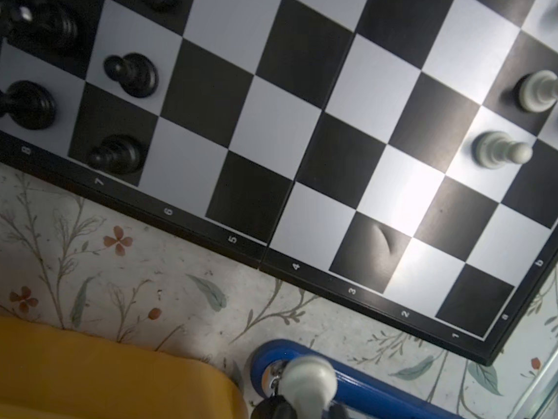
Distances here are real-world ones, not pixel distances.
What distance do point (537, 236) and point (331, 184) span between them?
0.11 meters

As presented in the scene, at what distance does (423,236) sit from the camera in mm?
158

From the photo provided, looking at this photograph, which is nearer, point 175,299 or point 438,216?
point 438,216

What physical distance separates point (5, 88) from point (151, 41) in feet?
0.21

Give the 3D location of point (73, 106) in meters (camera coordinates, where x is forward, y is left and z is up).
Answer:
(0.154, 0.087, 0.040)

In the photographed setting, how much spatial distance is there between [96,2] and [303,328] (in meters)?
0.17

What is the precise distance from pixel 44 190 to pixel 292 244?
0.418ft

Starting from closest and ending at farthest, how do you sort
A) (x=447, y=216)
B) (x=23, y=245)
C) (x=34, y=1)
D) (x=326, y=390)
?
(x=326, y=390), (x=34, y=1), (x=447, y=216), (x=23, y=245)

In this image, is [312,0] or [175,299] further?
[175,299]

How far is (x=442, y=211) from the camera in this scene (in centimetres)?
15.5

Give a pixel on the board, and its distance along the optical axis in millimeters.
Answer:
[348, 118], 149 millimeters

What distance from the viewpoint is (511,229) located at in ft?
0.51

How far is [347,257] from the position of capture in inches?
6.37

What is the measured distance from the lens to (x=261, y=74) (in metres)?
0.15

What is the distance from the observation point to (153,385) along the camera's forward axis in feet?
0.52

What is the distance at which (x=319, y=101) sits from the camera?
5.83 inches

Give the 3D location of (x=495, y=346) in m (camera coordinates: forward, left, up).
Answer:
(0.168, -0.121, -0.071)

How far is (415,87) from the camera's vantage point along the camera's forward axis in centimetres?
14.5
